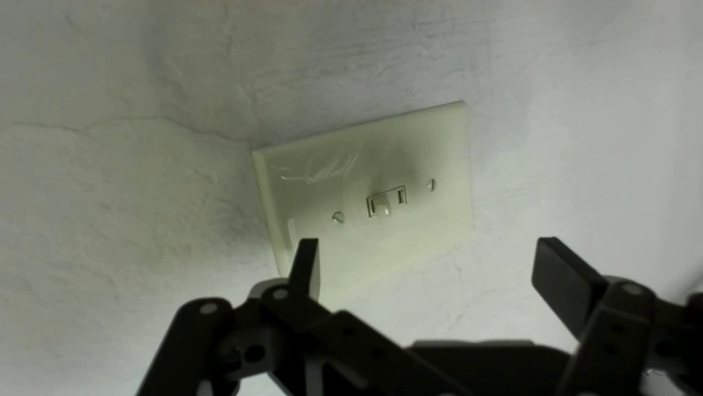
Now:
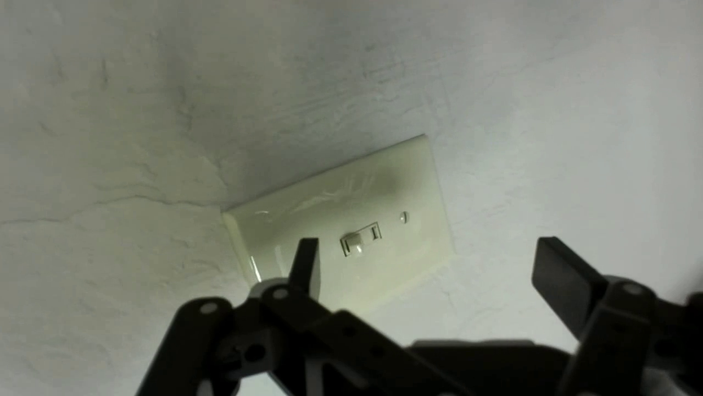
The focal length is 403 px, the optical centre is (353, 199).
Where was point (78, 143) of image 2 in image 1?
[106, 46]
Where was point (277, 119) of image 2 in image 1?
[319, 58]
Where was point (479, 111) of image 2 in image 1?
[518, 86]
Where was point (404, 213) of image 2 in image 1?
[432, 181]
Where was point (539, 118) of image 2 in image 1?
[572, 104]
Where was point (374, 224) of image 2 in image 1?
[402, 188]
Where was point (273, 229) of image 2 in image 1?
[302, 177]
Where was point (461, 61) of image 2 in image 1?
[509, 29]
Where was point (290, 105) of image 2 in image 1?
[335, 45]
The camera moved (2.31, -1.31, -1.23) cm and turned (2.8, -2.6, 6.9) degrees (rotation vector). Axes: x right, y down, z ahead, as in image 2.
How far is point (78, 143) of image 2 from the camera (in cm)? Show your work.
Match in image 1: (106, 46)
Lens distortion: small
Without the rotation = (106, 46) rotated by (-2.8, 2.6, -6.9) degrees = (119, 100)
Parallax in y = 100 − 143 = -43 px
Pixels from centre = 100 − 199 = -99 px
Depth = (focal length × move down − pixels from centre × move ahead) / parallax = (403 × (-1.31) − (-99) × (-1.23)) / (-43) = (-527.93 − 121.77) / (-43) = -649.7 / (-43) = 15.1 cm
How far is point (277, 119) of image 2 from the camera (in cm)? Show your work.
Match in image 1: (319, 58)
Lens distortion: small
Without the rotation = (319, 58) rotated by (-2.8, 2.6, -6.9) degrees = (323, 84)
Parallax in x = 323 − 277 = 46 px
Pixels from centre = 323 − 353 = -30 px
Depth = (focal length × move right − pixels from centre × move ahead) / parallax = (403 × 2.31 − (-30) × (-1.23)) / 46 = (930.93 − 36.9) / 46 = 894.03 / 46 = 19.4 cm
